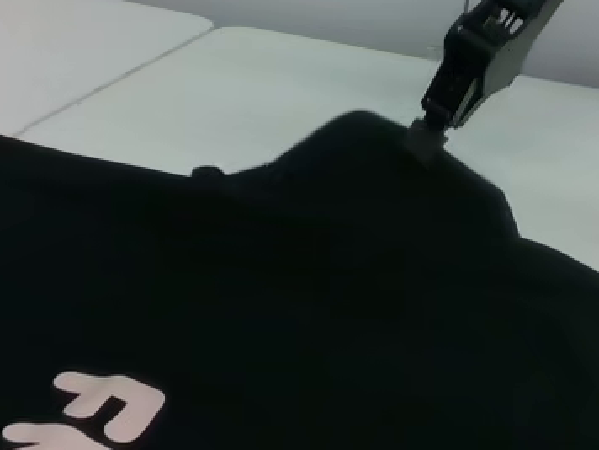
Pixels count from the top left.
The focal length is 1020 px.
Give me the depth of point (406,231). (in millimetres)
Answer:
I'd estimate 520 mm.
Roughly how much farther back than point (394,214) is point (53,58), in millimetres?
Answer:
That's about 197 mm.
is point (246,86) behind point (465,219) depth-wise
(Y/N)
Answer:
Y
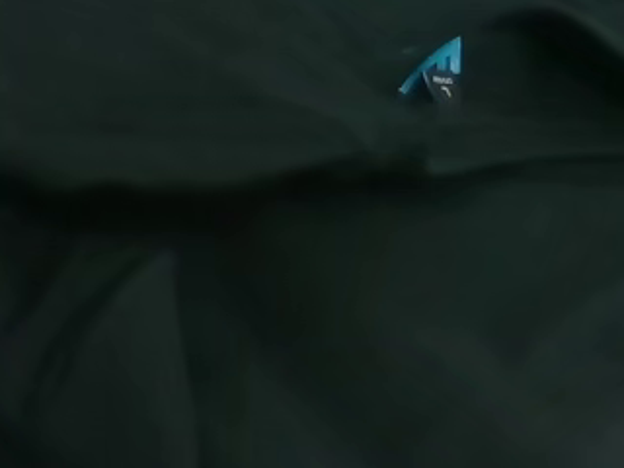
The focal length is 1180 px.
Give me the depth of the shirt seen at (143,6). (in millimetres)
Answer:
I'd estimate 342 mm.
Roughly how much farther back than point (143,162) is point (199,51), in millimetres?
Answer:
That's about 59 mm.
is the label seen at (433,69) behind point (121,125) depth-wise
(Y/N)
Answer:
Y
